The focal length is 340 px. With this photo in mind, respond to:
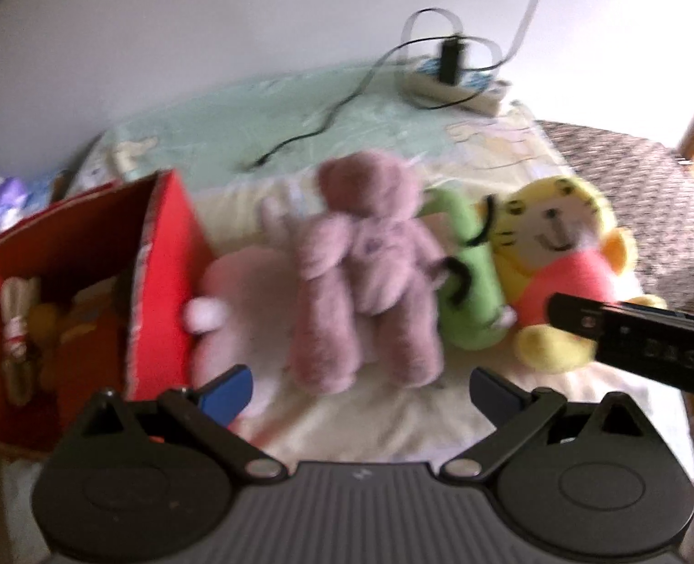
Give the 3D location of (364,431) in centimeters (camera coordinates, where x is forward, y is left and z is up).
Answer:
(21.7, -1.1, -10.2)

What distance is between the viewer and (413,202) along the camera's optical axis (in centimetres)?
20.0

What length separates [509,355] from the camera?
0.238 metres

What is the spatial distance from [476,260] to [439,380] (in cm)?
9.0

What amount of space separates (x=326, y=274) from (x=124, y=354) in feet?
0.669

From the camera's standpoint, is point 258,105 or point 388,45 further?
point 388,45

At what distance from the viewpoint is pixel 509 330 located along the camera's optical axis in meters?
0.248

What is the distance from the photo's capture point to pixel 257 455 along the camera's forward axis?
0.211 ft

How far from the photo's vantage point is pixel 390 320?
0.641 feet

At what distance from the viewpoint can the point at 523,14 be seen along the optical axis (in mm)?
468

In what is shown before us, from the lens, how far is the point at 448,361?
0.240m

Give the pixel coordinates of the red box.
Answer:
(167, 266)

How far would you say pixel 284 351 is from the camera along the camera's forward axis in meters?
0.203

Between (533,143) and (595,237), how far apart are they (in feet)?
0.767

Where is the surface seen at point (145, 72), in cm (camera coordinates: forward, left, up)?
(41.7, 34.6, 35.3)

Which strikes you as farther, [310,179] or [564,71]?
[564,71]

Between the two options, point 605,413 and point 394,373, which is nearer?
point 605,413

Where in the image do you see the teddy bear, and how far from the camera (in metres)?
[373, 266], 0.178 metres

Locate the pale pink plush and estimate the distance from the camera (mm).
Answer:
[245, 302], 196 mm

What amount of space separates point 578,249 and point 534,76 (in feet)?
2.228
